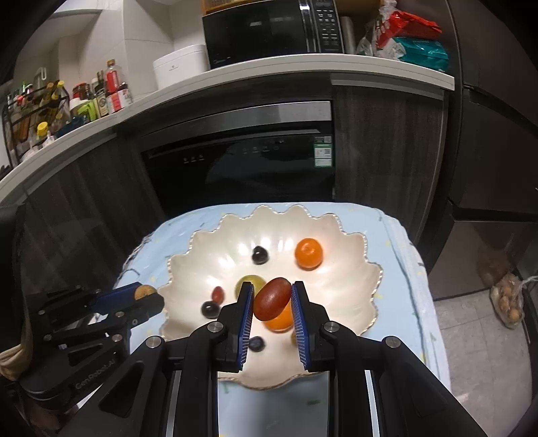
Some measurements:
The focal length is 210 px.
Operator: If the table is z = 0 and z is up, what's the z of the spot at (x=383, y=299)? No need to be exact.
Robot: It's 0.00 m up.
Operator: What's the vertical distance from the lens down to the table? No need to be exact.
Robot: The camera is at 0.25 m.
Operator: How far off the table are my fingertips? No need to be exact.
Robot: The tips are 0.14 m up.
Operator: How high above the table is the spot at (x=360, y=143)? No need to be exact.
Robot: It's 0.10 m up.
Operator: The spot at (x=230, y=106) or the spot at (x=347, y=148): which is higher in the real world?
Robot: It's the spot at (x=230, y=106).
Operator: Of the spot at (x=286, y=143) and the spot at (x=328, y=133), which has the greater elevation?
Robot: The spot at (x=328, y=133) is higher.
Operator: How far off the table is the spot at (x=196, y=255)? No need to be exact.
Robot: It's 0.04 m up.
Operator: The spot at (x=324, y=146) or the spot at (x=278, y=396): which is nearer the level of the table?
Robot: The spot at (x=278, y=396) is lower.
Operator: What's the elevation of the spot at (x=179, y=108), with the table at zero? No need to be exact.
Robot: It's 0.26 m up.
